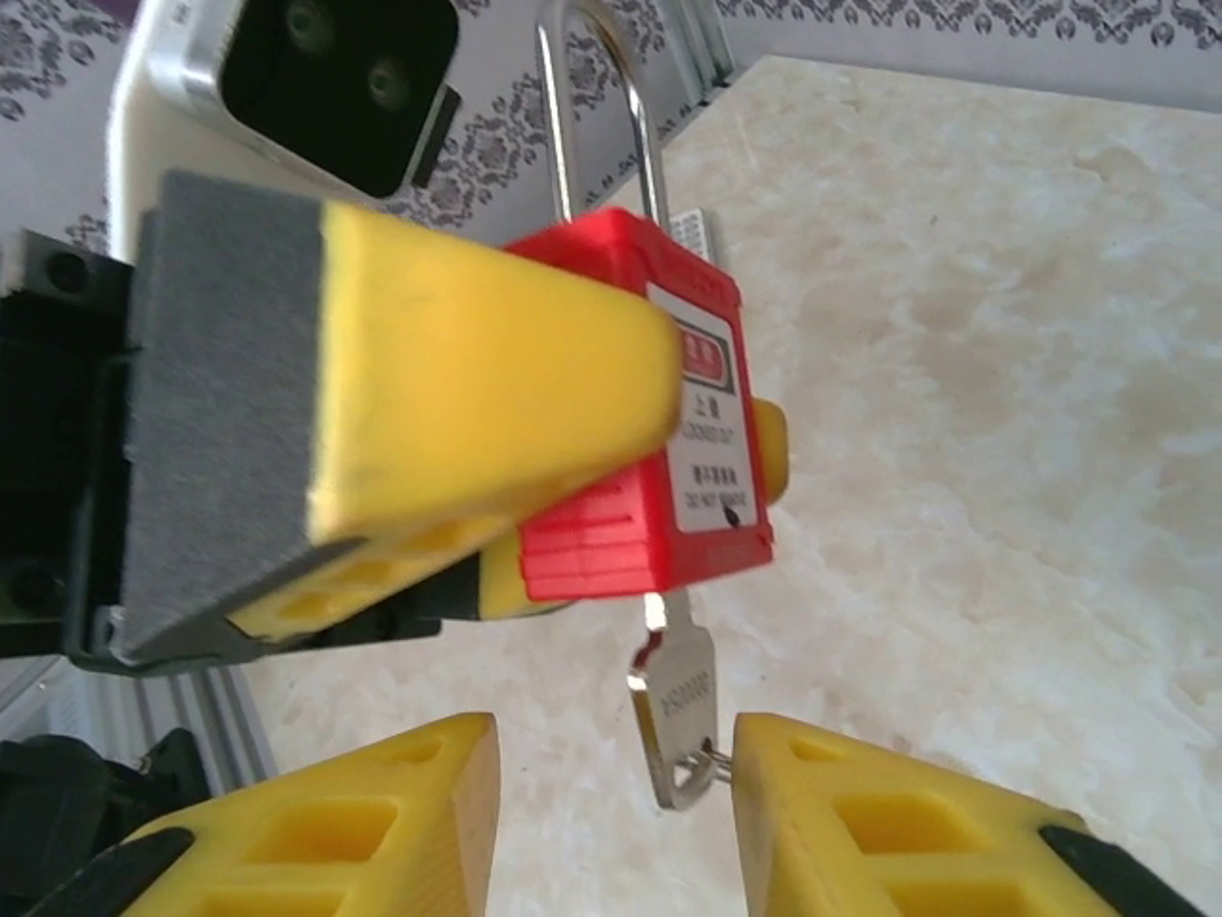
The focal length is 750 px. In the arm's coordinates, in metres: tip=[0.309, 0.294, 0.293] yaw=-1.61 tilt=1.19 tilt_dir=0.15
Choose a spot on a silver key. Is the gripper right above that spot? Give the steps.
Silver key: pixel (673, 677)
Where the gripper would land: (632, 762)
Offset right in the image ≈ 0.007 m
Offset up in the image ≈ 0.008 m
Image right, in the arm's axes = (cos(yaw), sin(yaw)) = (cos(-1.61), sin(-1.61)) = (-0.039, -0.999)
Image up, in the arm's axes = (-sin(yaw), cos(yaw)) = (0.999, -0.039)
Move = offset right · image right + offset up · image up = 0.007 · (-0.039, -0.999) + 0.008 · (0.999, -0.039) = (0.008, -0.007) m
New position = tip + move = (0.309, 0.294) + (0.008, -0.007) = (0.317, 0.287) m
Distance to move = √(0.008² + (-0.007)²) = 0.011 m
Lined up (within 0.02 m)? 0.011 < 0.02, so yes
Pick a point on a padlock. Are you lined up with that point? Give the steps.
Padlock: pixel (676, 520)
Where the gripper would land: (632, 762)
Offset right in the image ≈ 0.016 m
Offset up in the image ≈ 0.018 m
Image right, in the arm's axes = (cos(yaw), sin(yaw)) = (cos(-1.61), sin(-1.61)) = (-0.039, -0.999)
Image up, in the arm's axes = (-sin(yaw), cos(yaw)) = (0.999, -0.039)
Move = offset right · image right + offset up · image up = 0.016 · (-0.039, -0.999) + 0.018 · (0.999, -0.039) = (0.017, -0.017) m
New position = tip + move = (0.309, 0.294) + (0.017, -0.017) = (0.326, 0.277) m
Distance to move = √(0.017² + (-0.017)²) = 0.024 m
Lined up (within 0.02 m)? 0.024 ≥ 0.02, so no
